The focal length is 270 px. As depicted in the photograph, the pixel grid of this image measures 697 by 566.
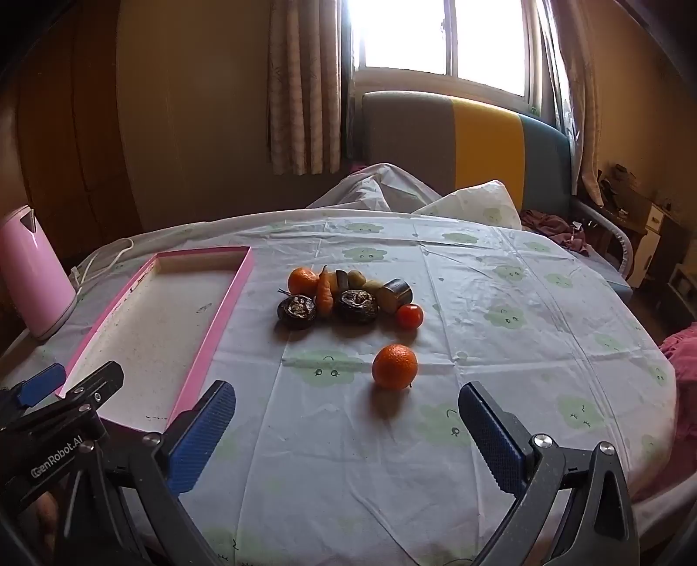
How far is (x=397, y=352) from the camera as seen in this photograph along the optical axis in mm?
212

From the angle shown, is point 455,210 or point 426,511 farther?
point 455,210

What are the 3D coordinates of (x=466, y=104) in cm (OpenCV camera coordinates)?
(51.8, -86.3, 82.9)

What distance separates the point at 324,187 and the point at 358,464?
48.98 inches

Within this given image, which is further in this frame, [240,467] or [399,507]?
[240,467]

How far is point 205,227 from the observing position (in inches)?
18.59

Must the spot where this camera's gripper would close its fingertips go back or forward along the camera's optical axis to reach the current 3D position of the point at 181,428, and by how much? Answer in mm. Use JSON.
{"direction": "back", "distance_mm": 61}

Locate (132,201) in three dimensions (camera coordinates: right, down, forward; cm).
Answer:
(-139.9, -66.9, 123.5)

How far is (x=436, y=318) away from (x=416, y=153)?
2.999 ft

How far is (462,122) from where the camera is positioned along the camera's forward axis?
864mm

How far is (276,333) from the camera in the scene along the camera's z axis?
280mm

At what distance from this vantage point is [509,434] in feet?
0.220

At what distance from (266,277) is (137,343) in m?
0.202

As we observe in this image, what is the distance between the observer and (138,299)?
1.030ft

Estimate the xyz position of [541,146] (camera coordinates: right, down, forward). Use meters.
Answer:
(0.940, -0.764, 0.866)

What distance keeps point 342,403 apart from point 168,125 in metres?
1.657

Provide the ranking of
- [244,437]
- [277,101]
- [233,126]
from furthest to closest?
[233,126] → [277,101] → [244,437]

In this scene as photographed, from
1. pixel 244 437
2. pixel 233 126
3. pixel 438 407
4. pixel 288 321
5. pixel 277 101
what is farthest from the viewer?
pixel 233 126

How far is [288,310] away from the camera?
0.913ft

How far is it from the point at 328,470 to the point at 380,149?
1076mm

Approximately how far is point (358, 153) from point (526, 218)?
2.770 ft

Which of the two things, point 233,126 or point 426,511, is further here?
point 233,126

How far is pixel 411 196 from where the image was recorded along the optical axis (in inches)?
31.05

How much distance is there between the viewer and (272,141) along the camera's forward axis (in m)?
0.971

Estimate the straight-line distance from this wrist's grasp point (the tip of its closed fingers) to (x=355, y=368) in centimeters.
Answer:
11.6

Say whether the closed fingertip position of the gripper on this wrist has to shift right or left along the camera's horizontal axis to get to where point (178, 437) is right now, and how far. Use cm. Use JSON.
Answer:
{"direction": "left", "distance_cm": 5.3}

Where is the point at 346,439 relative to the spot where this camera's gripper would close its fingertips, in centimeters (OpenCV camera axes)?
(-0.1, 6.7, 5.7)
